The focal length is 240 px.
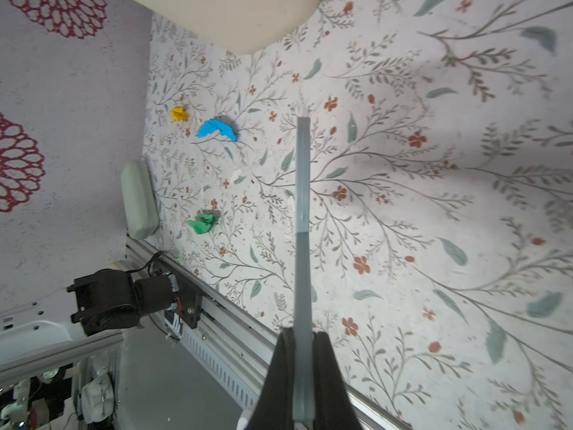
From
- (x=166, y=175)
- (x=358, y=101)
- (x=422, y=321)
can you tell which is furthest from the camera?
(x=166, y=175)

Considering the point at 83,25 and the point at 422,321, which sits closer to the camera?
the point at 422,321

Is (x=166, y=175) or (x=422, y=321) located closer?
(x=422, y=321)

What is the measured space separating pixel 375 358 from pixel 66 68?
2.650 feet

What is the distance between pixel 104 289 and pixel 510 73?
1.758ft

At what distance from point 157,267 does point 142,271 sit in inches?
3.83

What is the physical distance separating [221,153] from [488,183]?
0.36 meters

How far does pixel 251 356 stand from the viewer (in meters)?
0.36

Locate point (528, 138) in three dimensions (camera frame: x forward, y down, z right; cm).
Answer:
(15.5, -5.1, 17.2)

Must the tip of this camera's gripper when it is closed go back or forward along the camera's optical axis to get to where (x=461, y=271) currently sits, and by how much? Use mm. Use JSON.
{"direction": "forward", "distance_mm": 88}

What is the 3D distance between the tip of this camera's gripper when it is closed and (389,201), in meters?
0.17

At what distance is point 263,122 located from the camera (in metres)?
0.34

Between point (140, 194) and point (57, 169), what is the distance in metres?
0.21

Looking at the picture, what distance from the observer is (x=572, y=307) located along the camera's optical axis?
14.3 centimetres

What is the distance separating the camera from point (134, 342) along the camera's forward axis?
2.256 ft

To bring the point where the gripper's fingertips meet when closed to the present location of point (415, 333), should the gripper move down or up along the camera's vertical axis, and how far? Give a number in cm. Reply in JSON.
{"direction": "down", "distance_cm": 5.0}

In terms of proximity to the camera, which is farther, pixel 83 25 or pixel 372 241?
pixel 83 25

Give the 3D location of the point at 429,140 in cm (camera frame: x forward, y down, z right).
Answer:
(19.8, -6.1, 12.5)

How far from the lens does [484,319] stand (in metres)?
0.17

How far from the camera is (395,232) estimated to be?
0.22m

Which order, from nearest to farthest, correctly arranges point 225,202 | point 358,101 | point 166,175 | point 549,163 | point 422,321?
point 549,163 < point 422,321 < point 358,101 < point 225,202 < point 166,175

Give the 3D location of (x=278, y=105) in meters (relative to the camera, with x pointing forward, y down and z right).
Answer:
(0.320, -0.137, -0.009)

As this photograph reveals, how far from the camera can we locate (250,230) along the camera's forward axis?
35.9 cm

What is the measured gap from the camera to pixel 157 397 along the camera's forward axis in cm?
58.7

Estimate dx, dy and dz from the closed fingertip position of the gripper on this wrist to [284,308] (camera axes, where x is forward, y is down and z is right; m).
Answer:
(0.220, 0.065, -0.008)

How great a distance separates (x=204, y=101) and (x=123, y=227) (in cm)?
46.6

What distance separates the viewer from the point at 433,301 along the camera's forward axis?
0.648 ft
